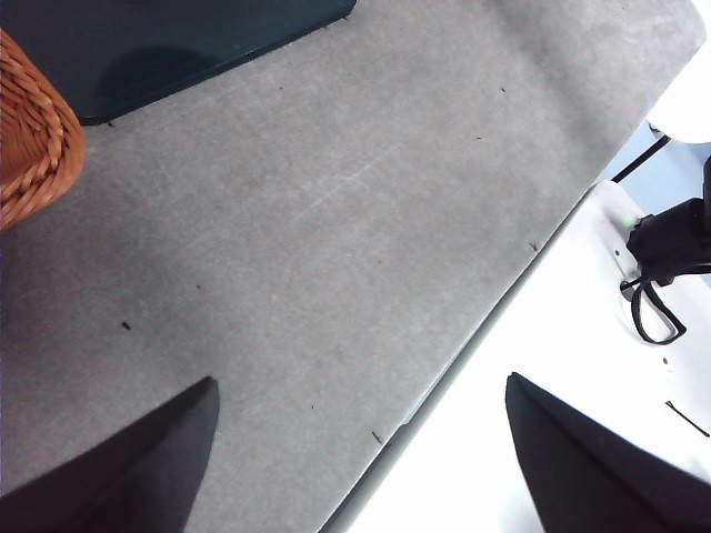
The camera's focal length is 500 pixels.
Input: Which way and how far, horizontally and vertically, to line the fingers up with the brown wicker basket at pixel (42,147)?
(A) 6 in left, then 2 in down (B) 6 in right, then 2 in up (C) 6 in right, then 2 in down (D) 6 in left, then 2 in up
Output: D
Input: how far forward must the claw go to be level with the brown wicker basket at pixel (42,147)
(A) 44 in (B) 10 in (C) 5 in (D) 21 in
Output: C
